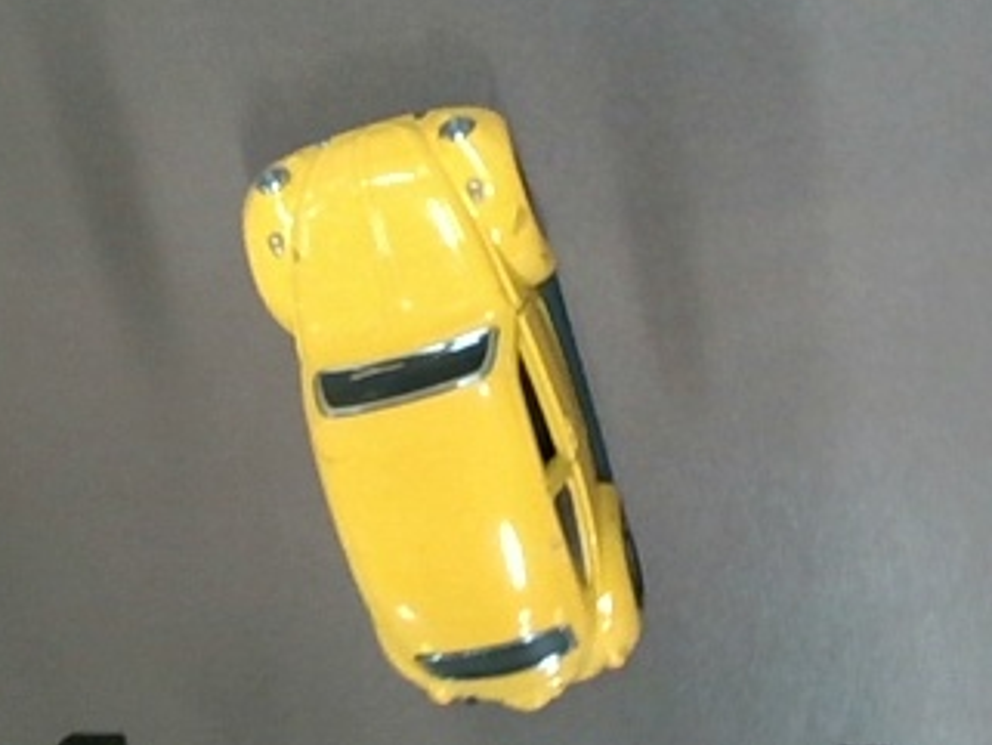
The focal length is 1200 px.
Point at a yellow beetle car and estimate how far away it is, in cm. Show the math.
Position in the image: (403, 261)
Edges: (359, 131), (546, 701)
Span in pixels = √((546 − 359)² + (701 − 131)²) = 600 px
Physical span ≈ 10.0 cm
Depth = focal length × physical span / span in pixels = 1200 × 10.0 / 600 = 20.0 cm
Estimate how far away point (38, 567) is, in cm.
23.4
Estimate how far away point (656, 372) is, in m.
0.22
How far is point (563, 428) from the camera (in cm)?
19.6
